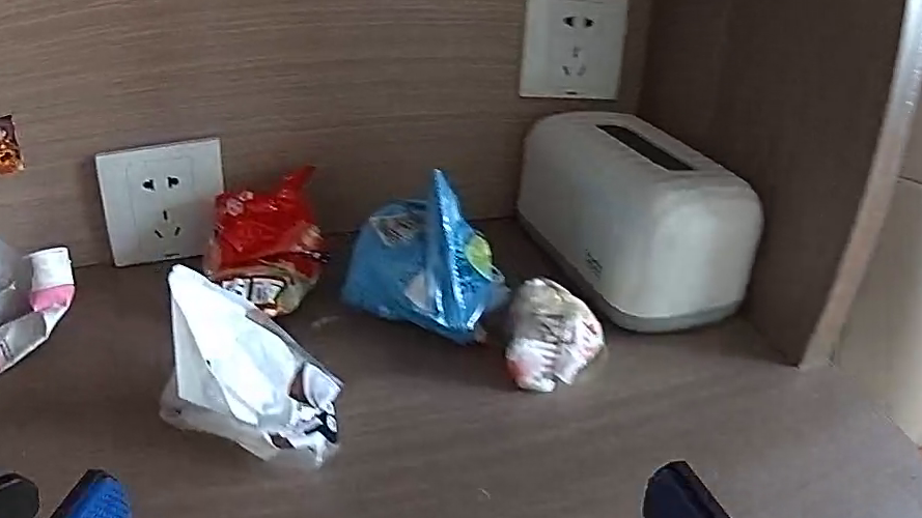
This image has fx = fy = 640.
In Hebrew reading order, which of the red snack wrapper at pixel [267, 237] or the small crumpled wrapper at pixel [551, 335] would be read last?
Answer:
the red snack wrapper
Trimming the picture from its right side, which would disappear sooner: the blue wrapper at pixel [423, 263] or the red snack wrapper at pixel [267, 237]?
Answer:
the blue wrapper
